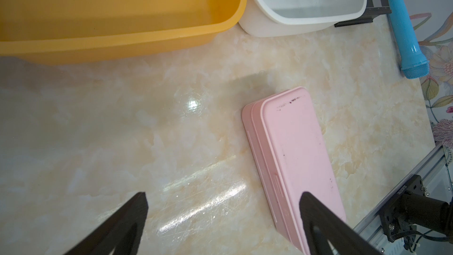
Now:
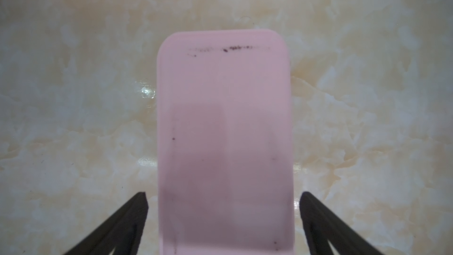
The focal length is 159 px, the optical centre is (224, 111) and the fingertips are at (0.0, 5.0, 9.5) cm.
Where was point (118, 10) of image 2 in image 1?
[182, 86]
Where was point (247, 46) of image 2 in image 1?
[297, 97]
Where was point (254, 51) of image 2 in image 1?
[300, 98]
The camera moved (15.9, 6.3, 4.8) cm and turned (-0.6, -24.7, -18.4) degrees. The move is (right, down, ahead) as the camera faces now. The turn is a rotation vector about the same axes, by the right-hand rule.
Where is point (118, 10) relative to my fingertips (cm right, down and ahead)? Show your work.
Match in image 1: (182, 86)
Lens distortion: small
With the camera's turn undone = (182, 86) rotated by (0.6, 24.7, 18.4) degrees = (261, 84)
Parallax in x = 261 - 118 = 143 px
Pixels from centre = 261 - 224 = 37 px
Depth = (focal length * move right - pixels from centre * move ahead) / parallax = (159 * 15.9 - 37 * 4.8) / 143 = (2528.1 - 177.6) / 143 = 2350.5 / 143 = 16.4 cm
Right of the camera: about -11.0 cm
Down from the camera: about -9.8 cm
Offset = (right, down, depth) - fingertips = (-11.0, -9.8, 16.4) - (0.0, 5.0, 9.5) = (-11.0, -14.8, 6.9) cm
Would the fingertips close on that exact spot? no
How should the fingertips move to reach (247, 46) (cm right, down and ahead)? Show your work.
Match in image 1: (297, 97)
Lens distortion: small
With the camera's turn undone = (297, 97) rotated by (0.6, 24.7, 18.4) degrees = (409, 137)
Parallax in x = 409 - 247 = 162 px
Pixels from centre = 409 - 224 = 185 px
Depth = (focal length * move right - pixels from centre * move ahead) / parallax = (159 * 15.9 - 185 * 4.8) / 162 = (2528.1 - 888) / 162 = 1640.1 / 162 = 10.1 cm
Right of the camera: about 1.5 cm
Down from the camera: about -3.9 cm
Offset = (right, down, depth) - fingertips = (1.5, -3.9, 10.1) - (0.0, 5.0, 9.5) = (1.5, -8.9, 0.6) cm
Would the fingertips close on that exact spot? no
